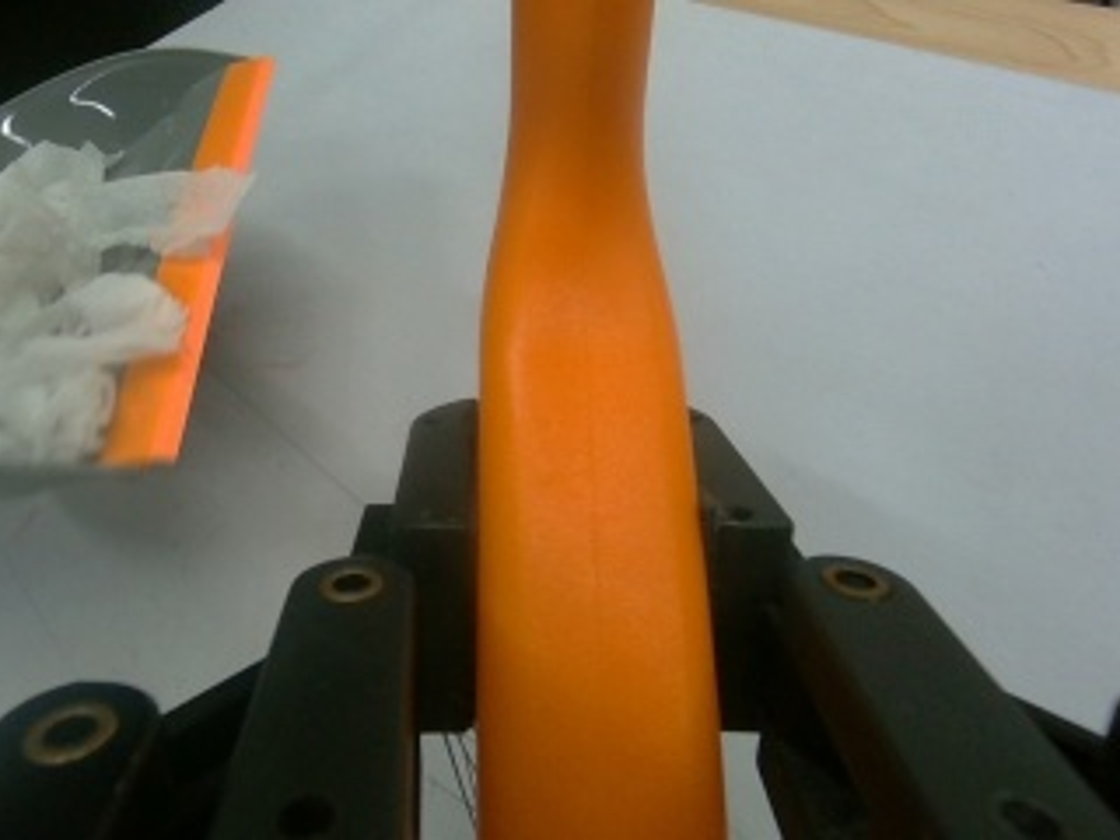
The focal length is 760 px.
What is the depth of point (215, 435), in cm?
26.4
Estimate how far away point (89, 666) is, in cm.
21.9
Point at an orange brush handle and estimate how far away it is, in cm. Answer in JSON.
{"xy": [600, 733], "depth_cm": 6.9}
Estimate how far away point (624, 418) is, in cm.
8.3
